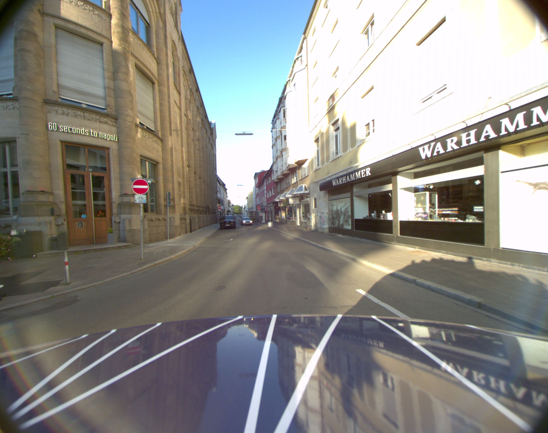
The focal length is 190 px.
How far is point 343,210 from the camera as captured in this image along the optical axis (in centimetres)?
1211

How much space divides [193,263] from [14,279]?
16.3ft

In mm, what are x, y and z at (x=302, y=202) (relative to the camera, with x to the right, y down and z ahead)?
(2963, -1738, 20494)

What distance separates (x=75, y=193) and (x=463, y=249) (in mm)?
17971

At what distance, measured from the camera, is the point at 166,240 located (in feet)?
43.5

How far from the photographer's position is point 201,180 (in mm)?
27700

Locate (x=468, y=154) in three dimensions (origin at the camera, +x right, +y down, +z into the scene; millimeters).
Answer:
(5125, -1693, 5097)

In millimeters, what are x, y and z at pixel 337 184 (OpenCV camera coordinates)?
(3761, -2041, 11612)

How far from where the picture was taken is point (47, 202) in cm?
879

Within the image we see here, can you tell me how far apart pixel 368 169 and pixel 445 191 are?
6393 mm

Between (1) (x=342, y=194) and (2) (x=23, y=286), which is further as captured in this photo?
(1) (x=342, y=194)

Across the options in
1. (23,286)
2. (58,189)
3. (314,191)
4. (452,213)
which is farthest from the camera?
(314,191)

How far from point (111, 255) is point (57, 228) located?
9.71 feet

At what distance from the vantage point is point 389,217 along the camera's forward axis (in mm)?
9027

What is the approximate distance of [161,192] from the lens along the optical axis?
13.6m

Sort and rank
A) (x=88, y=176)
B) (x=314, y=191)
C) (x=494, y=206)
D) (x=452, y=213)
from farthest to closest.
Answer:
(x=314, y=191)
(x=452, y=213)
(x=88, y=176)
(x=494, y=206)

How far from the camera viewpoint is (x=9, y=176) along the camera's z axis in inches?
354

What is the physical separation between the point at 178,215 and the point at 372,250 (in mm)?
13724

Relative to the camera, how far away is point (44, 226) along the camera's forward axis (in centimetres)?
846

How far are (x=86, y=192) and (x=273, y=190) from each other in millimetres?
27989

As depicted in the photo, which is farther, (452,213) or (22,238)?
(452,213)

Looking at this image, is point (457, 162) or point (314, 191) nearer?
point (457, 162)

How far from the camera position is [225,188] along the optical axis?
257 feet
